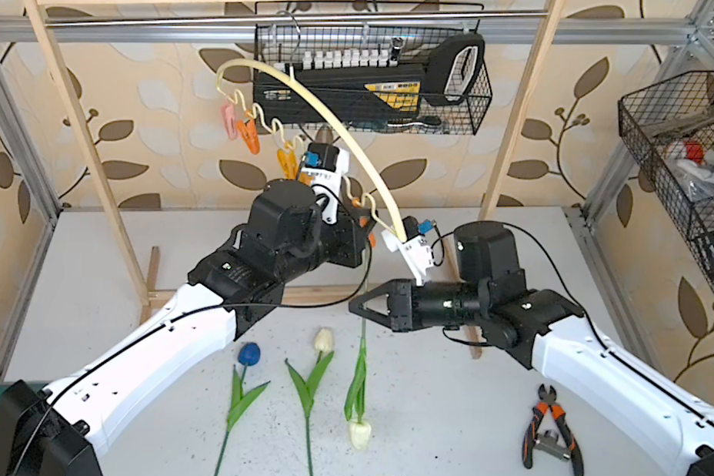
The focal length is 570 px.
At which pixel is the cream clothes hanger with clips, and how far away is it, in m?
(364, 198), 0.710 m
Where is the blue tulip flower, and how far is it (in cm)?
(249, 353), 97.9 cm
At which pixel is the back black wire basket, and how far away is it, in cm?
(340, 68), 84.5 cm
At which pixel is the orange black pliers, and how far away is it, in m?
(547, 397), 0.949 m
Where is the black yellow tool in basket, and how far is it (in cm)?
(407, 98), 84.7 cm
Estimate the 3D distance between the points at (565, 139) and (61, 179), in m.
1.036
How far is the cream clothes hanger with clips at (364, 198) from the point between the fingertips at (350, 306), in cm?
15.8
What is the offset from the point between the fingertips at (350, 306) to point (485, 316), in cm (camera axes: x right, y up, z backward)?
13.5, -0.2, 14.6
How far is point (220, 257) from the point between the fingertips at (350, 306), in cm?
25.3
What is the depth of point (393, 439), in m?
0.913
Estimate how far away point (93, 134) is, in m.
1.115
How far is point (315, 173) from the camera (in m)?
0.669
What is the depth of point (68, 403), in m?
0.461
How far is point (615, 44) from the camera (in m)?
0.977
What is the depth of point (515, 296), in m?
0.655
